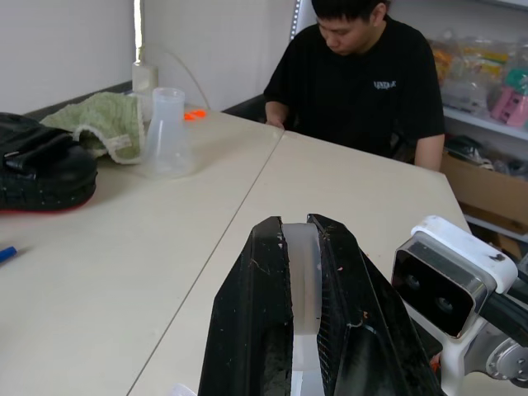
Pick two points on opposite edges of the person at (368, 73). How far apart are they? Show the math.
Real span ≈ 48.4 cm
Opposite edges: (285, 50), (439, 93)
Span in the image = sqrt((439 - 285)^2 + (93 - 50)^2) = 160 px
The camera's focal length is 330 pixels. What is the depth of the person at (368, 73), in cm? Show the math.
Depth = focal length * real span / span in the image = 330 * 48.4 / 160 = 99.8 cm
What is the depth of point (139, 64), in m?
0.701
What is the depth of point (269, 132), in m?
0.777
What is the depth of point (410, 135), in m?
0.991
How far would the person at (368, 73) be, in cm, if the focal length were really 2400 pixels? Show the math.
Depth = focal length * real span / span in the image = 2400 * 48.4 / 160 = 726.0 cm
